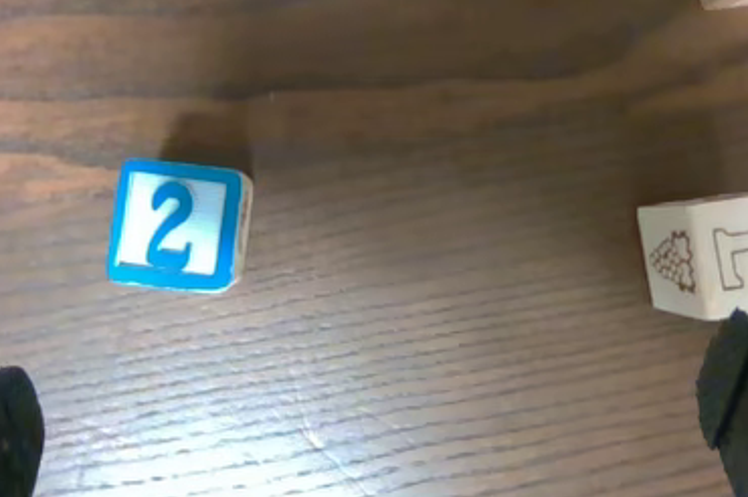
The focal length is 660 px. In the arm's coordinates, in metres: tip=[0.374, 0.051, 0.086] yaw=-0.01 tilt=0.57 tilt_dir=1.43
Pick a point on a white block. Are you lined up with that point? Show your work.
White block: at (724, 239)
Going straight down, the gripper lands at: (332, 340)
Error right in the image ~ 0.101 m
Error up in the image ~ 0.028 m
Image right, in the arm's axes = (cos(yaw), sin(yaw)) = (cos(-0.01), sin(-0.01)) = (1.000, -0.010)
Image up, in the arm's axes = (-sin(yaw), cos(yaw)) = (0.010, 1.000)
Move = error right * image right + error up * image up = 0.101 * (1.000, -0.010) + 0.028 * (0.010, 1.000) = (0.101, 0.027) m
New position = tip + move = (0.374, 0.051) + (0.101, 0.027) = (0.475, 0.078) m
Length of the move = sqrt(0.101**2 + 0.027**2) = 0.105 m
Lined up (within 0.02 m)? 0.105 >= 0.02, so no
